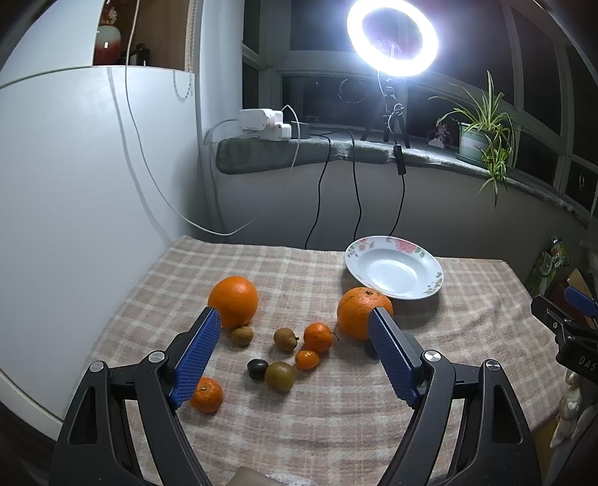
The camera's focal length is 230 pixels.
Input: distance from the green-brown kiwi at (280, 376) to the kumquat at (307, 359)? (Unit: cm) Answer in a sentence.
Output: I get 3.9 centimeters.
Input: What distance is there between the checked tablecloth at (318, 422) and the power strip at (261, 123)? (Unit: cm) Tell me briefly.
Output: ~52.9 centimeters
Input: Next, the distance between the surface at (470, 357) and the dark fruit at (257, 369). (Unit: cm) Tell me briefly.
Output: Looks like 28.3 centimeters.
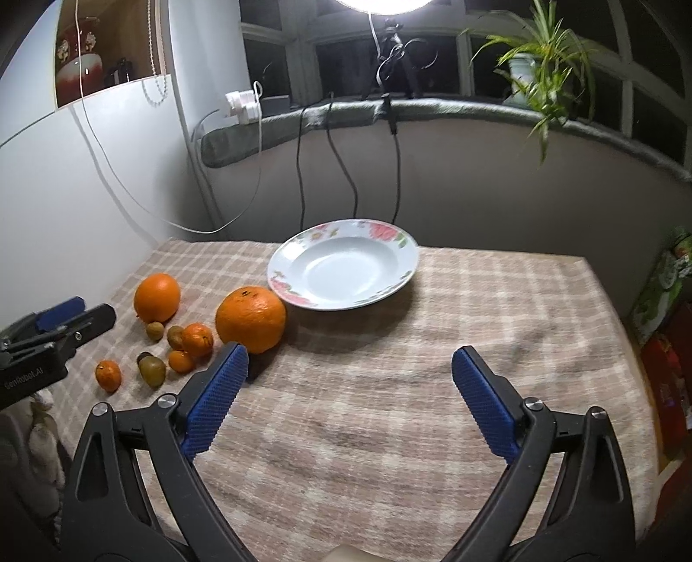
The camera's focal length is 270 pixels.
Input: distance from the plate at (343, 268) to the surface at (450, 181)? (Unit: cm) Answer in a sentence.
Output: I get 24.9 centimeters.
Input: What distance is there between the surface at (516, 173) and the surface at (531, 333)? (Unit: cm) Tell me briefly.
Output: ~29.1 centimeters
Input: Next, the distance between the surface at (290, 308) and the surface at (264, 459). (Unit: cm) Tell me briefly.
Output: Looks like 17.1 centimeters.
